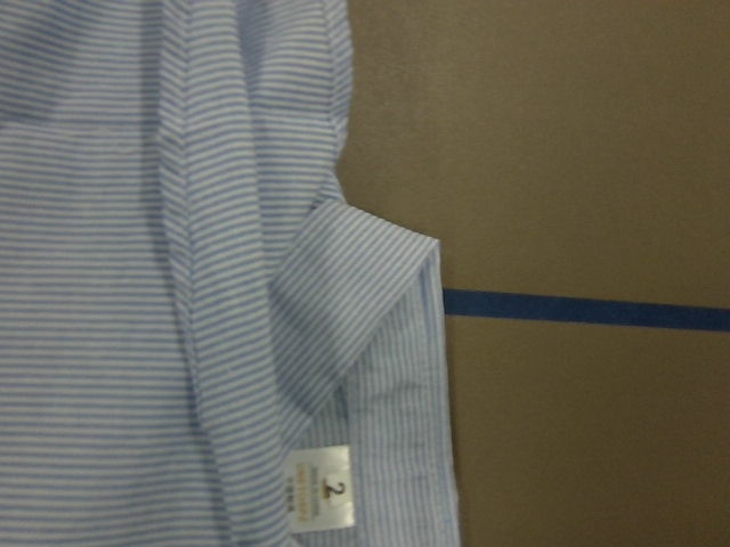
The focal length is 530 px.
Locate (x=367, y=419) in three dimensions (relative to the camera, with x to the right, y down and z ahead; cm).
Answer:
(0.0, 4.9, 17.4)

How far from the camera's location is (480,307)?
195 mm

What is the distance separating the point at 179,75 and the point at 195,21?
0.066 ft

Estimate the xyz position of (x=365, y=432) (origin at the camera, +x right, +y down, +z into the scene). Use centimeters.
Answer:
(0.0, 5.3, 17.4)

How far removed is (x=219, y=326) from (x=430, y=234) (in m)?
0.083

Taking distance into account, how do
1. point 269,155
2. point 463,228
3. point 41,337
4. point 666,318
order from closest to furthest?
point 41,337 < point 269,155 < point 463,228 < point 666,318

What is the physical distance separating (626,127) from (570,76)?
0.109 feet

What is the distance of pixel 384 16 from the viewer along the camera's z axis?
0.664 ft

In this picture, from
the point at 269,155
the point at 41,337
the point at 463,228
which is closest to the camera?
the point at 41,337

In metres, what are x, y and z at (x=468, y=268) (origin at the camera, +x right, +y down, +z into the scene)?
(0.038, -0.001, 0.196)

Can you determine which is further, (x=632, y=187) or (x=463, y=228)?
(x=632, y=187)

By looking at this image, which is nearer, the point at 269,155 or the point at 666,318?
the point at 269,155

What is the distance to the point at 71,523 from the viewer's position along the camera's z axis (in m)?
0.142

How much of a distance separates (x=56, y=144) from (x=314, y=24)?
0.313ft

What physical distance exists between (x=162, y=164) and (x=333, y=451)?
0.350 ft

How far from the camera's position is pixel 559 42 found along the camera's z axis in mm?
223

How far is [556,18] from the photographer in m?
0.225

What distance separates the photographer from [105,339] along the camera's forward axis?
153 mm

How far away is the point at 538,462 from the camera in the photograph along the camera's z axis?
0.632 ft

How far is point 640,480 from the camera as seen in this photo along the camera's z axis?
0.203 metres

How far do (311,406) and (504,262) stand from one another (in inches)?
3.55

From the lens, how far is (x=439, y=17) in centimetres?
20.8

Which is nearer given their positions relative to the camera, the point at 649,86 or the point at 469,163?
the point at 469,163
